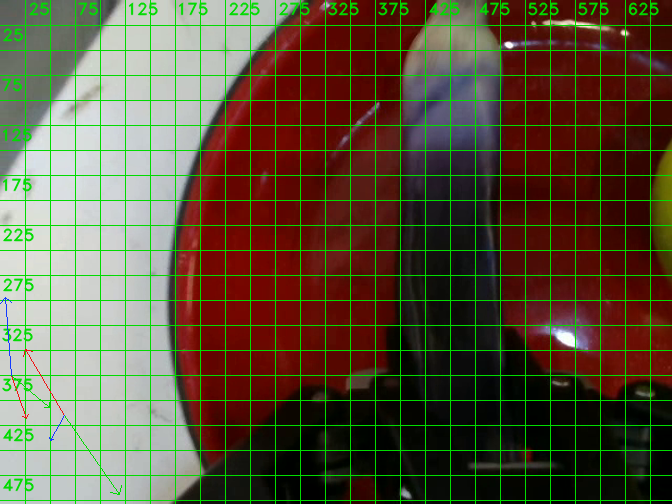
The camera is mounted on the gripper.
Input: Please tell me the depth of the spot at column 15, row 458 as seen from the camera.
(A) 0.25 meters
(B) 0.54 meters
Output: A
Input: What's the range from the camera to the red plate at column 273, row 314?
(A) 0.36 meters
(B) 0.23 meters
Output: B
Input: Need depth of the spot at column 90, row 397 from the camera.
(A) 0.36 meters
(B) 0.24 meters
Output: B
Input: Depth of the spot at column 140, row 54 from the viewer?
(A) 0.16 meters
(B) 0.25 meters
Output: B
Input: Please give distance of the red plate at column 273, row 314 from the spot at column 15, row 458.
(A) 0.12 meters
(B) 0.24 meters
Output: A
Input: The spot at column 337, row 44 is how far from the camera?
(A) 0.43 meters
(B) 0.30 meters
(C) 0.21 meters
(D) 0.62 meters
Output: C
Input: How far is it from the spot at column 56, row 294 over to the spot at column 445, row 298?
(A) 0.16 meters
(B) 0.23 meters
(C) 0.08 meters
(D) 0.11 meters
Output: A
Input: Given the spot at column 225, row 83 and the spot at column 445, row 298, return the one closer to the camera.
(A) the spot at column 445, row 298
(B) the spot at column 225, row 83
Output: A
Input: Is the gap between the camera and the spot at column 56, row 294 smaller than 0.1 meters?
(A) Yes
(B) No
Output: B
